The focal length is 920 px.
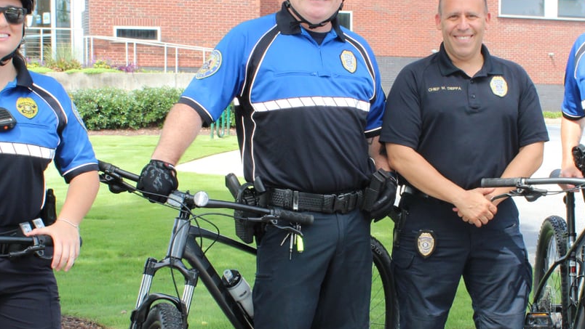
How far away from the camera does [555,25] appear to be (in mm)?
36477

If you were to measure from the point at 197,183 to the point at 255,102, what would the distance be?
29.4 ft

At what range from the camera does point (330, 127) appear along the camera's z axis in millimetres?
3908

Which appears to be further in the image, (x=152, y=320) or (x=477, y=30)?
(x=477, y=30)

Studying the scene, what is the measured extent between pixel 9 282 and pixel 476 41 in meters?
2.36

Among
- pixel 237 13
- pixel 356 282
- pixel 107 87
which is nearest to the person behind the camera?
pixel 356 282

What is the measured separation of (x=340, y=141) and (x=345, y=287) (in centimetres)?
66

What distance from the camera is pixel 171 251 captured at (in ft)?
11.6

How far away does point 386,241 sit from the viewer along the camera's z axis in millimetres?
8624

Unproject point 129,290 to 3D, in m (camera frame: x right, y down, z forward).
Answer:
(-1.21, 0.93, 6.80)

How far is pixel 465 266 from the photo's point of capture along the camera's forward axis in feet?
14.5

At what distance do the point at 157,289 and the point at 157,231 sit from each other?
9.79ft

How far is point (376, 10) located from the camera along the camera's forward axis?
3433cm

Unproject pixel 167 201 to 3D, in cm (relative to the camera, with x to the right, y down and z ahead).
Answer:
(-47, 14, 350)

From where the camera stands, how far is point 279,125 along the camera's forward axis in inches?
153

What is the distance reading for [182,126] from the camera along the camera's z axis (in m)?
3.79

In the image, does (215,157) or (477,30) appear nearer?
(477,30)

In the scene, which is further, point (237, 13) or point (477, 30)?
point (237, 13)

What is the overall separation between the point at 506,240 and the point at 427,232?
38 centimetres

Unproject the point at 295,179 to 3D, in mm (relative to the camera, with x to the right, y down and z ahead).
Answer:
(11, 65, 3904)

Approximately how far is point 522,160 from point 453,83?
0.49 metres

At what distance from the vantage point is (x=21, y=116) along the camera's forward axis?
3411 millimetres

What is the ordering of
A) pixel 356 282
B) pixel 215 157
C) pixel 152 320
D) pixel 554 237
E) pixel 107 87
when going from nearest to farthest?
pixel 152 320 < pixel 356 282 < pixel 554 237 < pixel 215 157 < pixel 107 87
